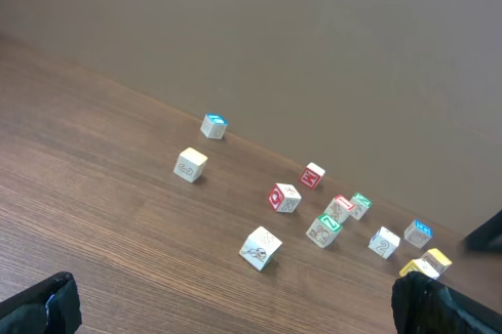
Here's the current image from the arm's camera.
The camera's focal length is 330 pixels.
[request] gripper needs to line up with the numbered cube located at (260, 247) — move left or right?
[reply] right
[request] gripper needs to line up with the pinched cube located at (324, 231). which way should it move sideways, left or right?
[reply] right
[request] If the gripper were moved 40 centimetres forward, would its fingertips pass beyond the numbered cube located at (260, 247)? (yes/no)
[reply] yes
